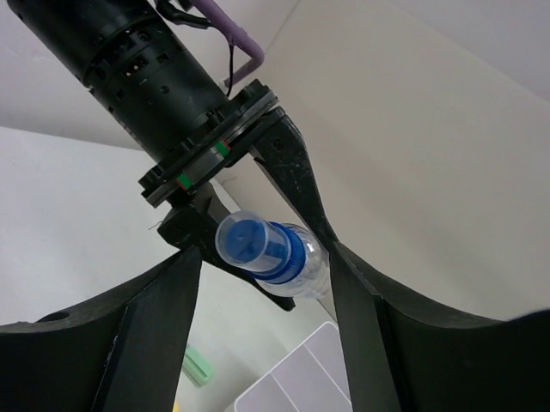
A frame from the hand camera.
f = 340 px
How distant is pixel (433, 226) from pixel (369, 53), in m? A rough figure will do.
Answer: approximately 0.39 m
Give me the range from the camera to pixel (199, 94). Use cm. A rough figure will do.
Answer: approximately 17 cm
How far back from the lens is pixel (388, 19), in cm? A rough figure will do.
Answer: approximately 70 cm
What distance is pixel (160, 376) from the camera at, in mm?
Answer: approximately 98 mm
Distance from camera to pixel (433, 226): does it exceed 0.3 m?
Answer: yes
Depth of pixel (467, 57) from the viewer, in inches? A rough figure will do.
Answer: approximately 25 in
